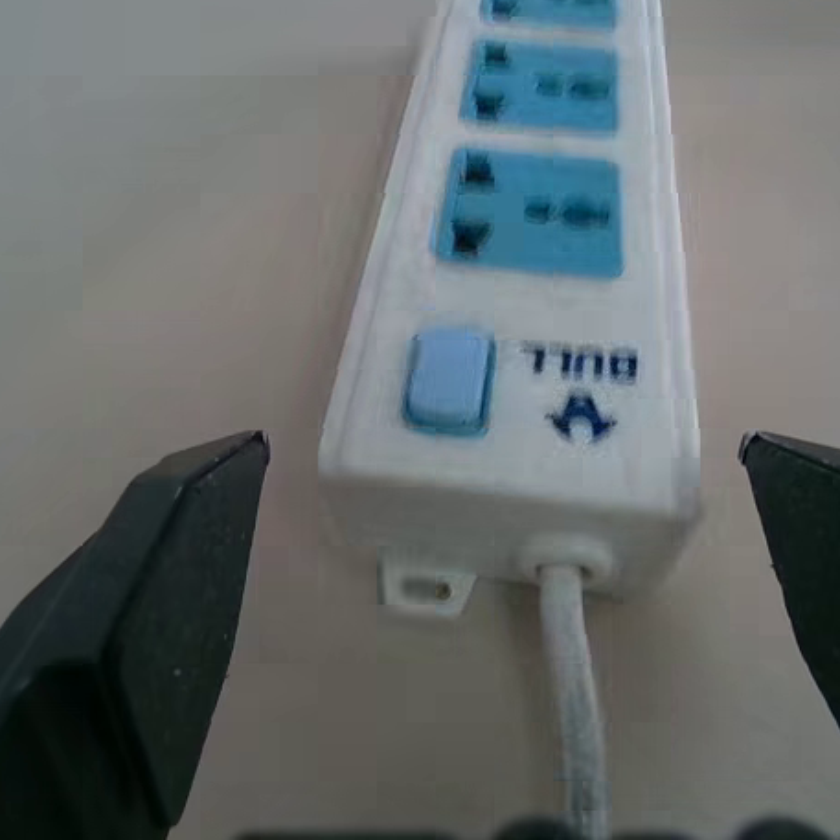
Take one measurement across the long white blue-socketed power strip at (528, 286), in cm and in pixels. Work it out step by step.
Real size ≈ 5.3 cm
Endpoints: (361, 286), (684, 286)
Size in the image = 684 - 361 = 323 px
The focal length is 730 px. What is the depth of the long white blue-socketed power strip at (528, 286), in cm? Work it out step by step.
Depth = focal length × real size / size in the image = 730 × 5.3 / 323 = 12.0 cm
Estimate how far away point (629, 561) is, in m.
0.117
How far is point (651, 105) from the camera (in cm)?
14.6
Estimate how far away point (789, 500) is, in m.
0.093
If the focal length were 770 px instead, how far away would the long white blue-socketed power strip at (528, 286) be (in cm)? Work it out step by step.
Depth = focal length × real size / size in the image = 770 × 5.3 / 323 = 12.6 cm
